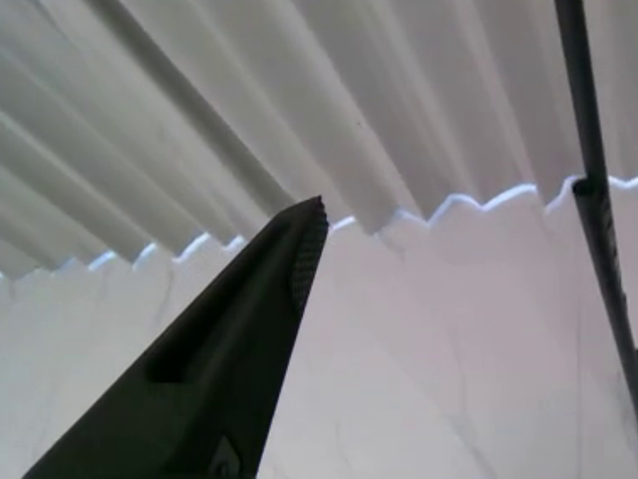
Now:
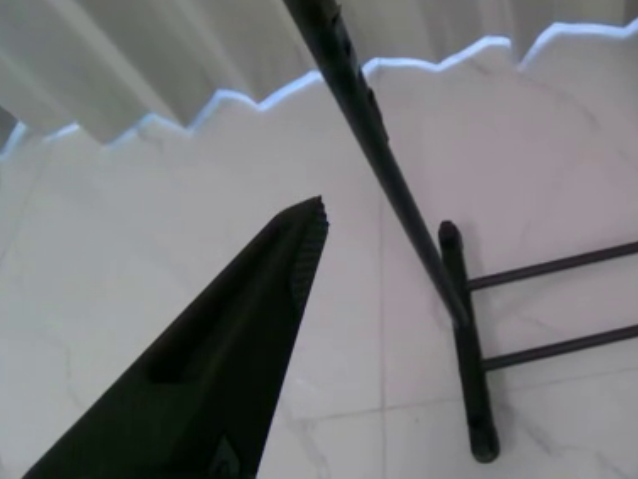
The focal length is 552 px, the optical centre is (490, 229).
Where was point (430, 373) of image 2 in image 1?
[618, 477]
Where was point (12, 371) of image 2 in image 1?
[301, 417]
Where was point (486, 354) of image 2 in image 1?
out of view
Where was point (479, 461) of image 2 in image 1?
out of view
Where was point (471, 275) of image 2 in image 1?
out of view
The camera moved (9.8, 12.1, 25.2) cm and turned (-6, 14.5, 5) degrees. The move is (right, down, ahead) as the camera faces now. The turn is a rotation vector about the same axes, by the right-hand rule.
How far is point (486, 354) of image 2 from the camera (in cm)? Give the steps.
Match in image 1: out of view, so can't triangulate
Depth: about 86.9 cm
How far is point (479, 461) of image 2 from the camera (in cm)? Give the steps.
Match in image 1: out of view, so can't triangulate
Depth: about 78.3 cm
